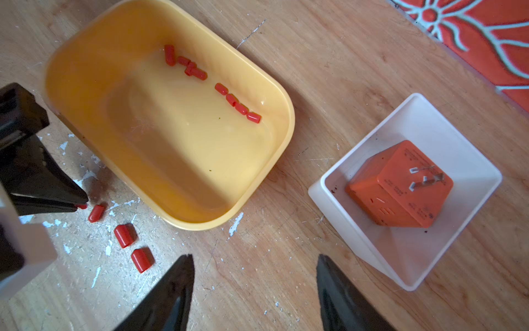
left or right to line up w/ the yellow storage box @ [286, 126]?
Right
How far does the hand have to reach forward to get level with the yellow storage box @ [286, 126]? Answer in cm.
14.0 centimetres
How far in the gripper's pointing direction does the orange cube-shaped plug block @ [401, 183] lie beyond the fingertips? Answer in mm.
88 millimetres
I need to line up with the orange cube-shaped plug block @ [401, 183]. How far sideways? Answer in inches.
Right 5.3 inches
